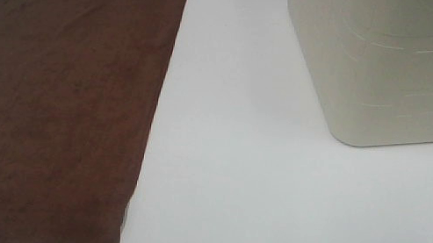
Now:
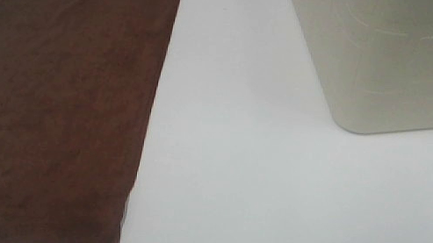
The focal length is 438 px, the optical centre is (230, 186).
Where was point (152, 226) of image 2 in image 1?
[151, 232]
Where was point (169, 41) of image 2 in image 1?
[171, 54]
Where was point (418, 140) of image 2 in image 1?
[413, 153]
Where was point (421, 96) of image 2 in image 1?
[416, 110]
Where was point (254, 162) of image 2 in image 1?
[253, 171]
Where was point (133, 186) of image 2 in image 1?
[133, 193]
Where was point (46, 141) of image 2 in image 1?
[49, 148]
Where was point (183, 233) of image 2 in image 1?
[182, 239]
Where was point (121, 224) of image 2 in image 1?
[121, 229]
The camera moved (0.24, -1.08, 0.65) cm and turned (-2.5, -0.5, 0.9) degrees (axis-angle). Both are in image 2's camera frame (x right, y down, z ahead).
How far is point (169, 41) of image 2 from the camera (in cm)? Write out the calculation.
In image 1: (171, 54)
Lens distortion: small
Without the rotation = (171, 54) rotated by (2.5, 0.5, -0.9) degrees = (172, 34)
Shift in y = 34 - 41 = -7 px, too small to triangulate
Estimated depth: about 54.6 cm
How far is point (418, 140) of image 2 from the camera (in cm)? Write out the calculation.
In image 1: (413, 153)
Lens distortion: small
Without the rotation = (413, 153) rotated by (2.5, 0.5, -0.9) degrees = (418, 131)
Shift in y = 131 - 140 = -9 px, too small to triangulate
Estimated depth: about 45.3 cm
